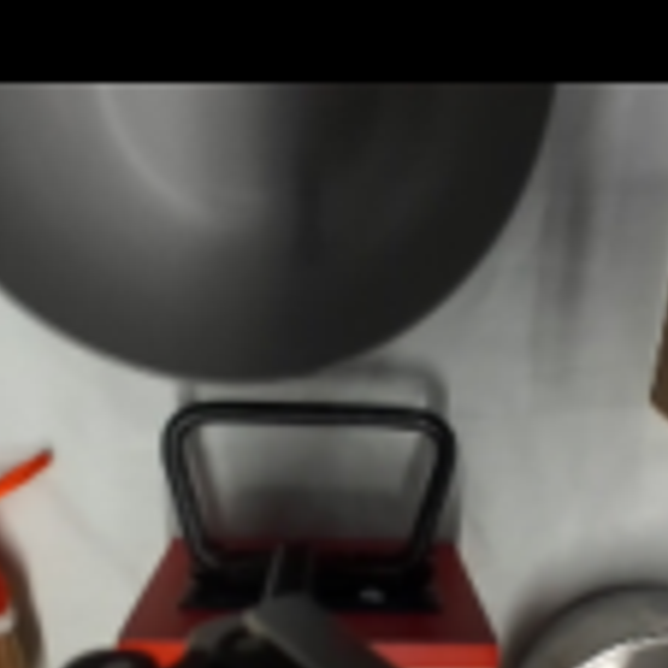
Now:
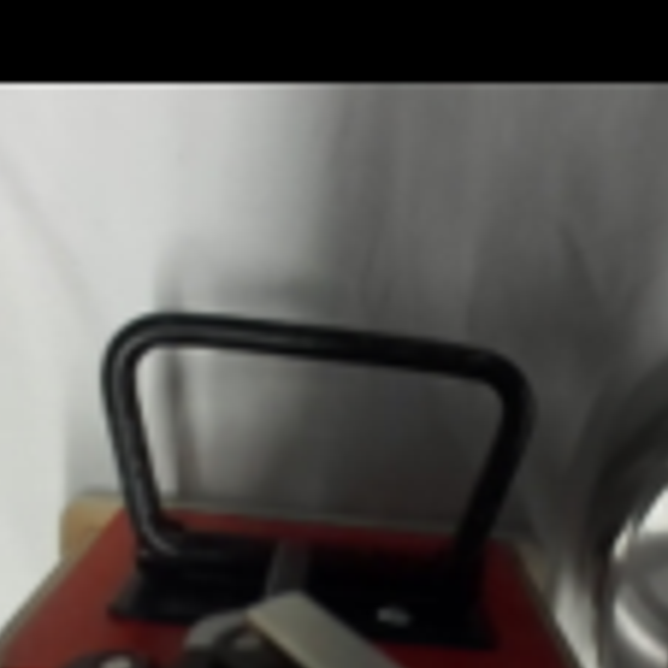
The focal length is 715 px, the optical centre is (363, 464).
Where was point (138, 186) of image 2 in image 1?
[169, 518]
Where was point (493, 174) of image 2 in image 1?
[419, 486]
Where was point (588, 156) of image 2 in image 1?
[485, 469]
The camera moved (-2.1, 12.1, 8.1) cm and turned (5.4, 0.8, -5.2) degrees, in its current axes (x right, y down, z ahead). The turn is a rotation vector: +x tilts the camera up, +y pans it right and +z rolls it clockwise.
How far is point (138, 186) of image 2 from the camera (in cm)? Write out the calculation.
In image 1: (169, 518)
Lens distortion: small
Corrected for the turn = (169, 518) rotated by (-5.4, -0.8, 5.2) degrees = (149, 568)
Shift in y = 568 − 186 = 382 px
Pixels from centre = 568 − 464 = 104 px
Depth = (focal length × move down − pixels from centre × move ahead) ÷ shift = (715 × 12.1 − 104 × 8.1) ÷ 382 = (8651.5 − 842.4) ÷ 382 = 7809.1 ÷ 382 = 20.4 cm
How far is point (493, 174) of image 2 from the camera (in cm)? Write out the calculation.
In image 1: (419, 486)
Lens distortion: small
Corrected for the turn = (419, 486) rotated by (-5.4, -0.8, 5.2) degrees = (404, 558)
Shift in y = 558 − 174 = 384 px
Pixels from centre = 558 − 464 = 94 px
Depth = (focal length × move down − pixels from centre × move ahead) ÷ shift = (715 × 12.1 − 94 × 8.1) ÷ 384 = (8651.5 − 761.4) ÷ 384 = 7890.1 ÷ 384 = 20.5 cm
